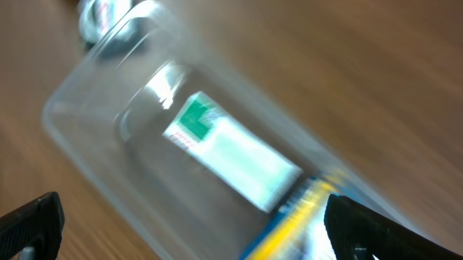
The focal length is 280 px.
**My fingers vs the container at [147, 80]: how far apart, left to right, in cm? Digits only. Positive means right.**
-6.2

**Depth to the container at [147, 80], please. (in cm) Digits only.**
31.4

